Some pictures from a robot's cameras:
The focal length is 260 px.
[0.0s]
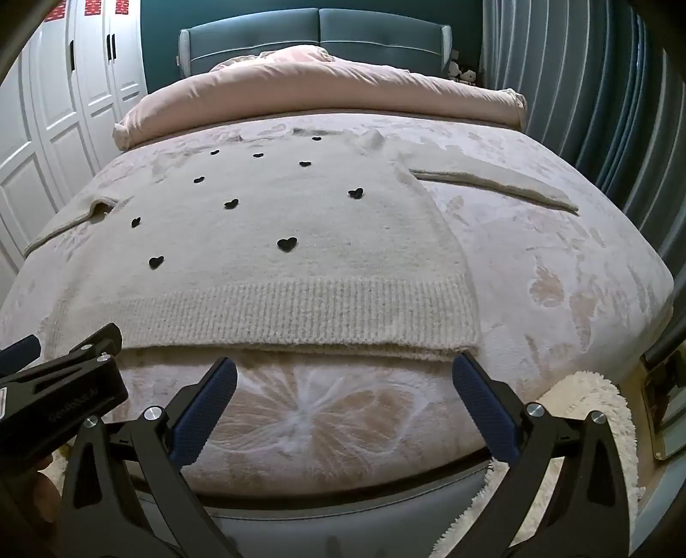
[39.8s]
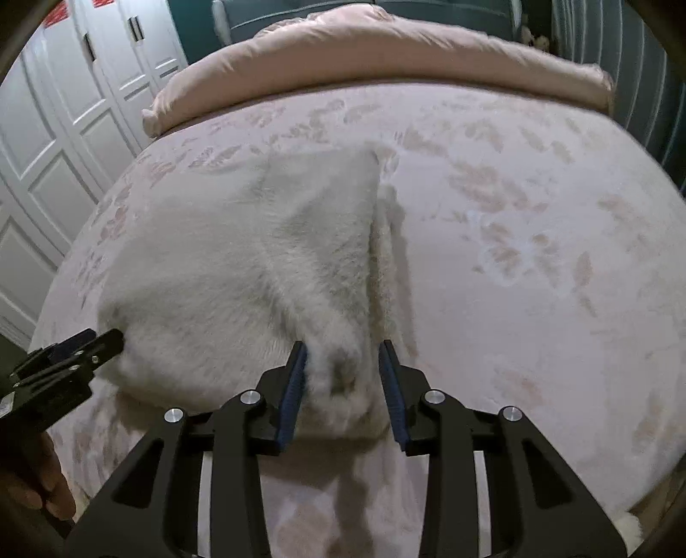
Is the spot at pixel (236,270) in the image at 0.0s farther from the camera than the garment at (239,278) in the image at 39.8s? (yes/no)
yes
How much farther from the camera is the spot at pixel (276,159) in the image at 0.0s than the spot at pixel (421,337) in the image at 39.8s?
19.4 cm
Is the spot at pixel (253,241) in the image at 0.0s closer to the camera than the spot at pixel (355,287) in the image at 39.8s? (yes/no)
no
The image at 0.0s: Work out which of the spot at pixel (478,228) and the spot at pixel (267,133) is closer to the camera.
the spot at pixel (478,228)
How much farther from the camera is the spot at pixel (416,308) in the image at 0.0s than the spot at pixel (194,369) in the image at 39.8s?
6.7 cm
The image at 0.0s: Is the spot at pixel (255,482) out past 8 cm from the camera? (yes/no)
yes
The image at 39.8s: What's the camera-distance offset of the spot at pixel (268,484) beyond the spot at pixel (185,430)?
6.8 cm
